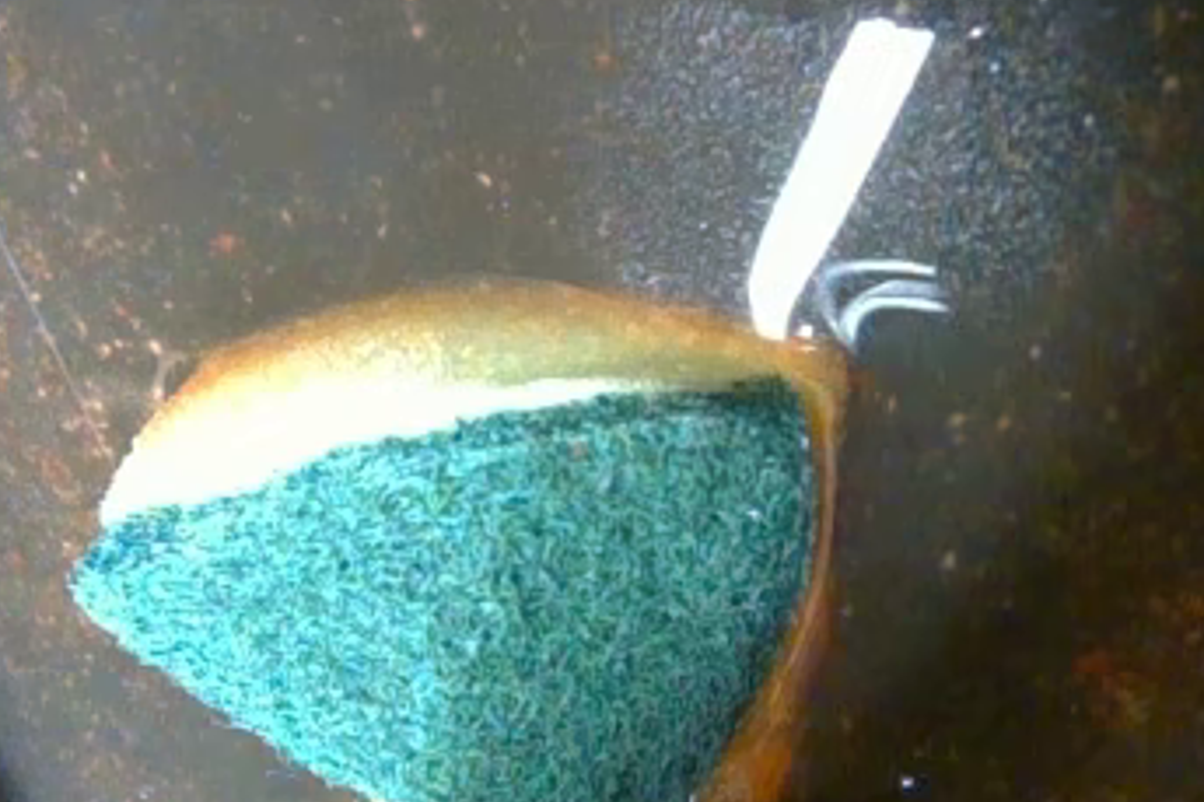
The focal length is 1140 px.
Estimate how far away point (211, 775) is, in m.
0.115
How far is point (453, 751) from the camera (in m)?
0.075
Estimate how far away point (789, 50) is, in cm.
7.0
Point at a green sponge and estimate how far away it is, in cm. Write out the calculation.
Position in the image: (484, 607)
Endpoints: (366, 793), (799, 400)
Size in pixels = sqrt((799 - 366)**2 + (793 - 400)**2) = 585 px
Real size ~ 4.0 cm
Distance = focal length * real size / size in pixels = 1140 * 4.0 / 585 = 7.8 cm
